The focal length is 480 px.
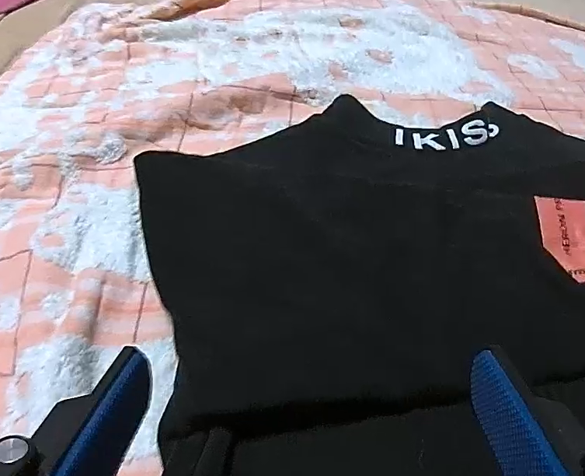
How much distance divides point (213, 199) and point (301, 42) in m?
0.269

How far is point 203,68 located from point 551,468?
417 mm

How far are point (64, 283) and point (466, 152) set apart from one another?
0.273 meters

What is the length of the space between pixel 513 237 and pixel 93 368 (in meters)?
0.240

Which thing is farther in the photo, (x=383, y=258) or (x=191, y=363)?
(x=383, y=258)

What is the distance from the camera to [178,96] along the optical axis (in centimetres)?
34.2

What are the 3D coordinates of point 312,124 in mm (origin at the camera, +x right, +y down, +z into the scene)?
(13, -76, 317)

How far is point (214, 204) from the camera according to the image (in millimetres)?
250

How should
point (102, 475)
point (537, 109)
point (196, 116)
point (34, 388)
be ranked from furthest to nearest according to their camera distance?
1. point (537, 109)
2. point (196, 116)
3. point (34, 388)
4. point (102, 475)

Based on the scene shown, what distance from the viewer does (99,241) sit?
0.265 meters

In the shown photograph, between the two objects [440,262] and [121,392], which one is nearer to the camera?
[121,392]

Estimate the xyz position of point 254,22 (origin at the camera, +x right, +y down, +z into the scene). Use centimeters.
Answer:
(-4.3, -23.5, 48.5)

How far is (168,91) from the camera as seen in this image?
0.382m

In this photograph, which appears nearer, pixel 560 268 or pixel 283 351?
pixel 283 351

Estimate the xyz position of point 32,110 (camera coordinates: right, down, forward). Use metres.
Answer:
(-0.233, -0.112, 0.372)

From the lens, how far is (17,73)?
16.76 inches

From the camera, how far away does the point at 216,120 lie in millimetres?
344

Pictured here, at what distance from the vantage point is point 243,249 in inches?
9.17

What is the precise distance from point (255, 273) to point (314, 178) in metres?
0.082

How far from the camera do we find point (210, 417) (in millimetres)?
178

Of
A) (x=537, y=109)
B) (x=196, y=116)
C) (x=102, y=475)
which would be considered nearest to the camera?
(x=102, y=475)

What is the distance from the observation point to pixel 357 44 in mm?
449

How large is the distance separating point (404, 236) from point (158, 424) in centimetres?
15.7
